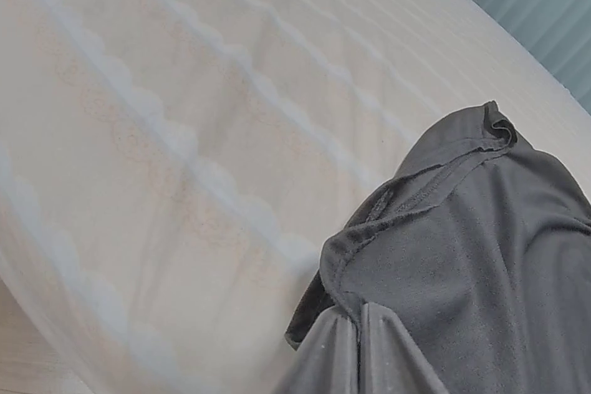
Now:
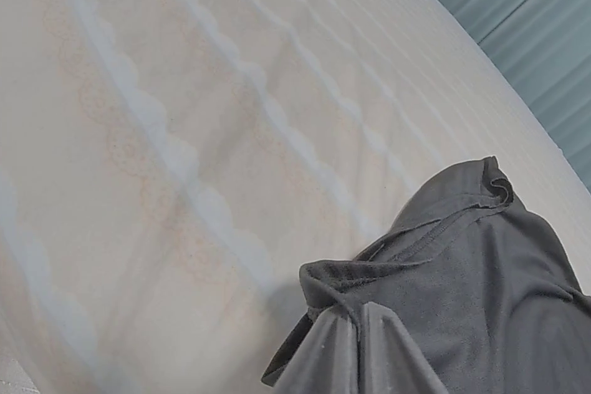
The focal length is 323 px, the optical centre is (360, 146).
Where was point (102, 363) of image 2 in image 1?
[133, 331]
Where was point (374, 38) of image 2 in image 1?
[357, 4]
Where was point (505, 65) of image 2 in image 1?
[499, 12]
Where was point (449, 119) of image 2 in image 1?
[443, 71]
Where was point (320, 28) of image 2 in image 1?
[299, 2]
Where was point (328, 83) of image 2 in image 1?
[313, 52]
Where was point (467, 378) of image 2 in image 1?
[488, 317]
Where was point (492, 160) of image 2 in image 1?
[492, 104]
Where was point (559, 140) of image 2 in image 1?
[566, 80]
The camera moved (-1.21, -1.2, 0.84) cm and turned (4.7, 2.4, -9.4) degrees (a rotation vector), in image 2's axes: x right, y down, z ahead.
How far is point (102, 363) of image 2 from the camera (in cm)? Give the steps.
Match in image 1: (133, 331)
Lens distortion: too large to triangulate
Depth ≈ 7.9 cm
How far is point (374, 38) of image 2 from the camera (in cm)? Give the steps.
Match in image 1: (357, 4)
Lens distortion: too large to triangulate
Depth ≈ 40.9 cm
